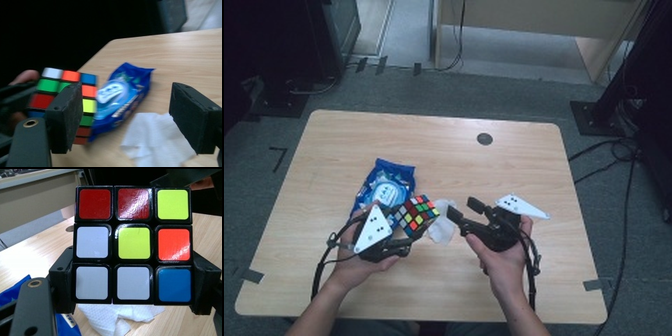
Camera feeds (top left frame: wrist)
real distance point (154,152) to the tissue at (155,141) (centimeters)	1.6
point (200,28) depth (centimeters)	162.1
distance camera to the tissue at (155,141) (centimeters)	23.8
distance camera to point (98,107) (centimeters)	31.2
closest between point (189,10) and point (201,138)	point (201,138)
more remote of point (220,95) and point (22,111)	point (220,95)
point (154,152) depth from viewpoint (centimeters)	23.1
